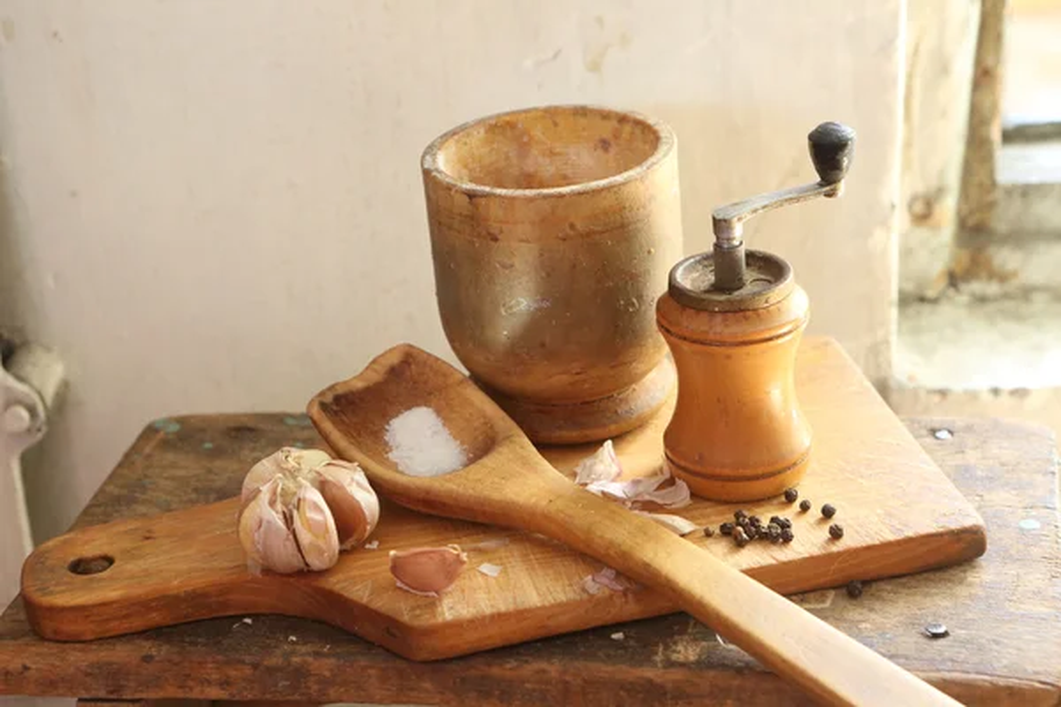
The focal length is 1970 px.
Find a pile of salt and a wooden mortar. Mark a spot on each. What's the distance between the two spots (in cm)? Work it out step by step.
Pile of salt: pixel (423, 444), depth ≈ 88.2 cm
Wooden mortar: pixel (557, 262), depth ≈ 83.4 cm
Offset in the image plane ≈ 9.9 cm
Depth offset = 88.2 - 83.4 = 4.8 cm
Distance = √(offset in the image plane² + depth offset²) = √(9.9² + 4.8²) = 11.0 cm
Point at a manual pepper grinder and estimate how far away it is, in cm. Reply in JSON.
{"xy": [741, 349], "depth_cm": 80.2}
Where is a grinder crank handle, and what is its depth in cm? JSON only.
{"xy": [738, 212], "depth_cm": 79.7}
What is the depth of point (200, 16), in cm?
99.2
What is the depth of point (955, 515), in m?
0.806
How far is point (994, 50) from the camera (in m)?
1.057
